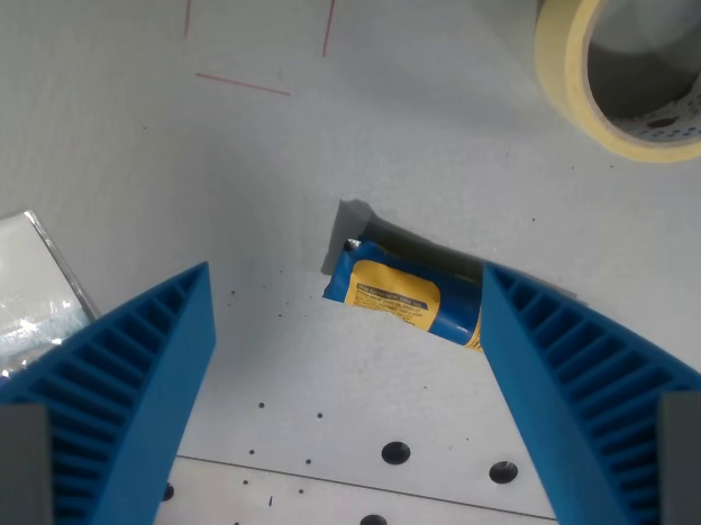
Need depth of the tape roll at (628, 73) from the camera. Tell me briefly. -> Roughly 0.34 m.
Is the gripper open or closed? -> It is open.
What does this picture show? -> Two blue gripper fingers are spread apart above a pale grey surface, with a blue and yellow wrapped item near the right finger, a roll of tape at the top right and a clear plastic-looking item at the left edge.
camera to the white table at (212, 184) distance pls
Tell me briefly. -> 0.36 m, roughly.
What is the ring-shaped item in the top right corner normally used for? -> Sticking or masking things.
